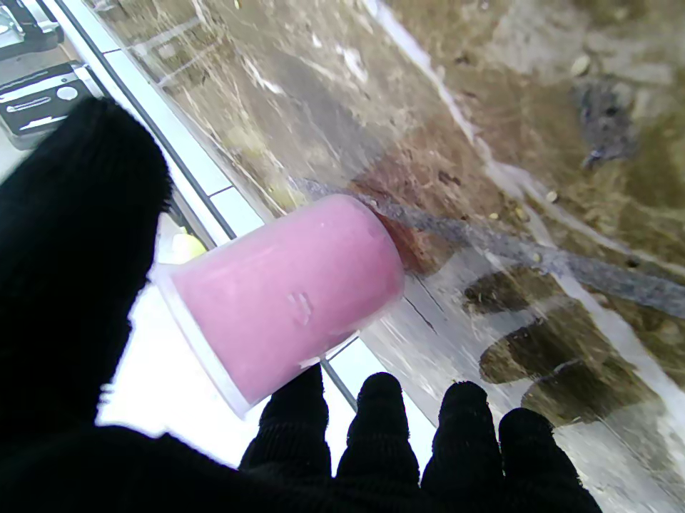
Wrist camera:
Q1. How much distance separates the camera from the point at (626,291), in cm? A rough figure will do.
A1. 9 centimeters

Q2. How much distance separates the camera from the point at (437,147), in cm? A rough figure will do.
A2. 11 centimeters

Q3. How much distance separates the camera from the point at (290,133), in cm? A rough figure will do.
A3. 19 centimeters

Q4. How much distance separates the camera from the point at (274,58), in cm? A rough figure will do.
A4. 16 centimeters

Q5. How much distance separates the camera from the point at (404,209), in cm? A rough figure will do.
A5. 15 centimeters

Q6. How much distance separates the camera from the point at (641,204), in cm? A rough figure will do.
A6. 7 centimeters

